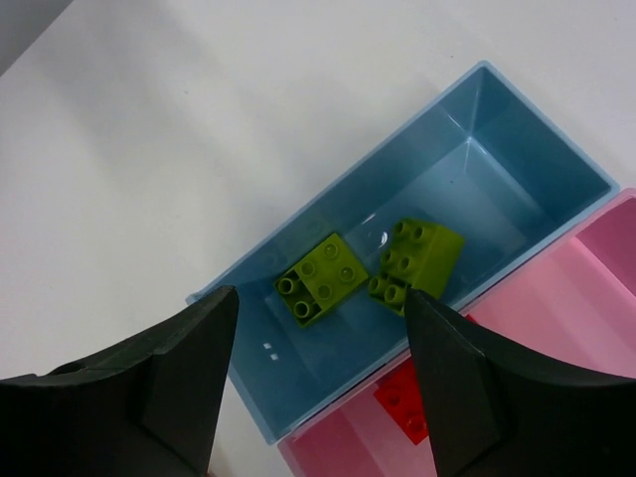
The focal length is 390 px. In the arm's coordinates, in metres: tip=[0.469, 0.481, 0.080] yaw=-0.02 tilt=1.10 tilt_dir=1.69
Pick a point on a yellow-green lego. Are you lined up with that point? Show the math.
Yellow-green lego: pixel (330, 272)
Going straight down, the gripper lands at: (357, 310)
Gap right in the image ≈ -0.011 m
Gap up in the image ≈ 0.020 m
Image right, in the arm's axes = (cos(yaw), sin(yaw)) = (cos(-0.02), sin(-0.02)) = (1.000, -0.020)
Image up, in the arm's axes = (-sin(yaw), cos(yaw)) = (0.020, 1.000)
Move = gap right · image right + gap up · image up = -0.011 · (1.000, -0.020) + 0.020 · (0.020, 1.000) = (-0.011, 0.020) m
Goal = tip + move = (0.469, 0.481) + (-0.011, 0.020) = (0.458, 0.501) m
Length of the move = √((-0.011)² + 0.020²) = 0.023 m
Lined up (within 0.02 m)? 0.023 ≥ 0.02, so no
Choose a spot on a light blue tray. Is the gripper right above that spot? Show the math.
Light blue tray: pixel (480, 164)
Going straight down, the gripper lands at: (357, 310)
Gap right in the image ≈ 0.073 m
Gap up in the image ≈ 0.078 m
Image right, in the arm's axes = (cos(yaw), sin(yaw)) = (cos(-0.02), sin(-0.02)) = (1.000, -0.020)
Image up, in the arm's axes = (-sin(yaw), cos(yaw)) = (0.020, 1.000)
Move = gap right · image right + gap up · image up = 0.073 · (1.000, -0.020) + 0.078 · (0.020, 1.000) = (0.075, 0.077) m
Goal = tip + move = (0.469, 0.481) + (0.075, 0.077) = (0.544, 0.558) m
Length of the move = √(0.075² + 0.077²) = 0.107 m
Lined up (within 0.02 m)? 0.107 ≥ 0.02, so no
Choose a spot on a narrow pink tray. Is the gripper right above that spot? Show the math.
Narrow pink tray: pixel (566, 305)
Going straight down, the gripper lands at: (357, 310)
Gap right in the image ≈ 0.108 m
Gap up in the image ≈ -0.001 m
Image right, in the arm's axes = (cos(yaw), sin(yaw)) = (cos(-0.02), sin(-0.02)) = (1.000, -0.020)
Image up, in the arm's axes = (-sin(yaw), cos(yaw)) = (0.020, 1.000)
Move = gap right · image right + gap up · image up = 0.108 · (1.000, -0.020) + (-0.001) · (0.020, 1.000) = (0.108, -0.003) m
Goal = tip + move = (0.469, 0.481) + (0.108, -0.003) = (0.577, 0.478) m
Length of the move = √(0.108² + (-0.003)²) = 0.108 m
Lined up (within 0.02 m)? 0.108 ≥ 0.02, so no
